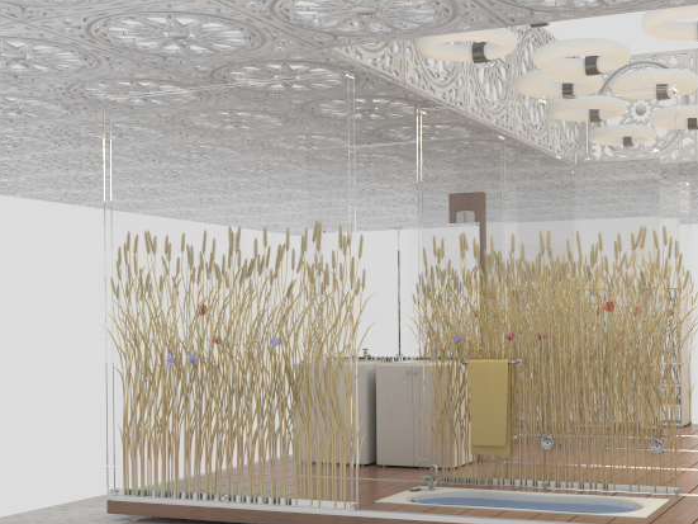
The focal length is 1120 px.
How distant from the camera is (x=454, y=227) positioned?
7.74m

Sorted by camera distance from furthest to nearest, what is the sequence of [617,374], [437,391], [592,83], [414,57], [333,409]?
[592,83]
[414,57]
[437,391]
[617,374]
[333,409]

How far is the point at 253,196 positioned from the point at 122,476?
204 centimetres

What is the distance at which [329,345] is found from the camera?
673 cm

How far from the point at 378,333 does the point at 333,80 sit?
10.0ft

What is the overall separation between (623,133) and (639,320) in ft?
3.97

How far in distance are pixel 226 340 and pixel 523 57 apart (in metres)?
4.87

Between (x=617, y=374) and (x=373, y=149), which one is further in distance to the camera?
(x=373, y=149)

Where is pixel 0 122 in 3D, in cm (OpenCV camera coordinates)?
(-284, -113, 954)

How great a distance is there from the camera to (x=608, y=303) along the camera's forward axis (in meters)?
7.22

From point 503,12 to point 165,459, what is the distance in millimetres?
3481

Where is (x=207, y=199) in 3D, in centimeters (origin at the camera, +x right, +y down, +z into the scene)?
(-89, -38, 717)

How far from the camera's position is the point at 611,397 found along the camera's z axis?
718 centimetres

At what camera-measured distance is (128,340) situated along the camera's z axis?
7.41m

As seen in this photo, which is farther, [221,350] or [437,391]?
[437,391]

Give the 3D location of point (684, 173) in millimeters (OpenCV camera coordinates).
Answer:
(3804, -1010, 12587)

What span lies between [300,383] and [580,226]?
212cm

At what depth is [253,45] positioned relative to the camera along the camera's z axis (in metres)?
6.92

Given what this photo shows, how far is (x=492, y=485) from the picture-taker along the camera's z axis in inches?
297

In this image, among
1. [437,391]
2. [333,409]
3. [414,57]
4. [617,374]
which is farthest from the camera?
[414,57]

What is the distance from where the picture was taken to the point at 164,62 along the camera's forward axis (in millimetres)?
7395

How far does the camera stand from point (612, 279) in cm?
722
